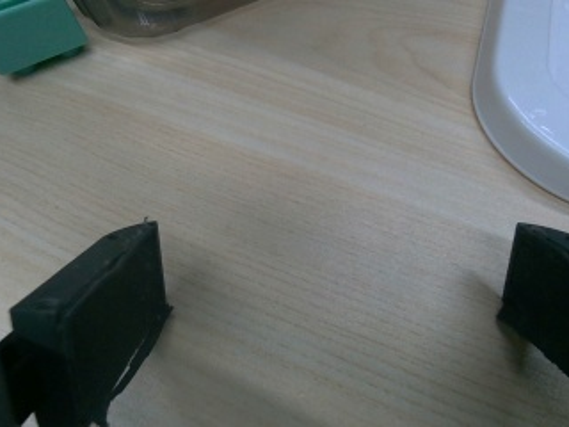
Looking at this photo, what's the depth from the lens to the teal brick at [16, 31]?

Approximately 129 mm

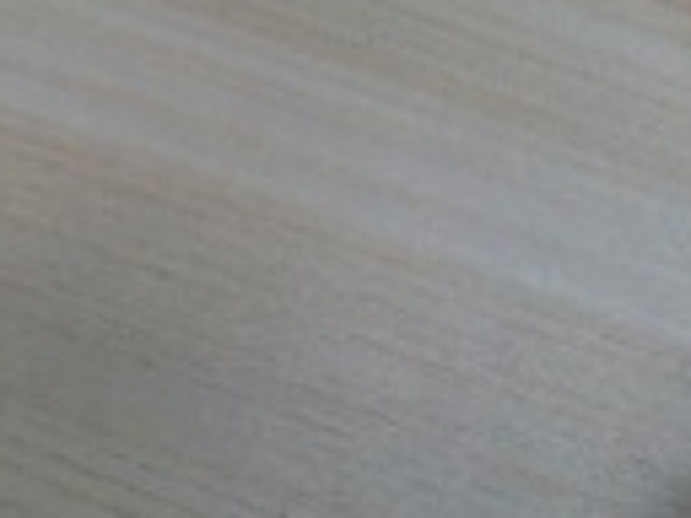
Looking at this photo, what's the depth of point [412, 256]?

Approximately 115 mm

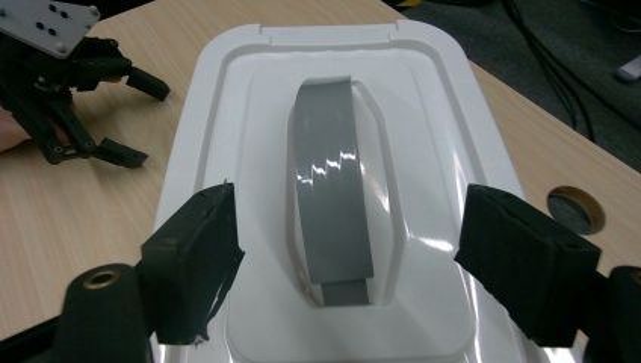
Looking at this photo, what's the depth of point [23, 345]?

Approximately 242 mm

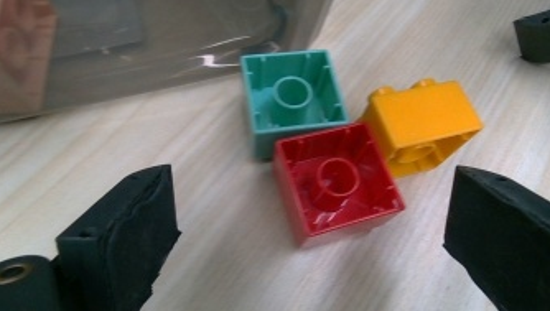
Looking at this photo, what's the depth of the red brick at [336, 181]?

Approximately 117 mm

